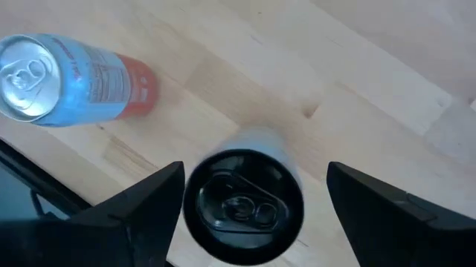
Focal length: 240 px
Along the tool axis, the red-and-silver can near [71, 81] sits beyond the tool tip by 2.4 inches.
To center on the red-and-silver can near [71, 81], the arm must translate left.
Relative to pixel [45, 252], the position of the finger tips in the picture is higher.
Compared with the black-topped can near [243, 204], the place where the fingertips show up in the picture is higher.
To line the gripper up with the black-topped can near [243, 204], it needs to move 0.3 inches to the left.
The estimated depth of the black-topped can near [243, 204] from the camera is 4.2 inches.
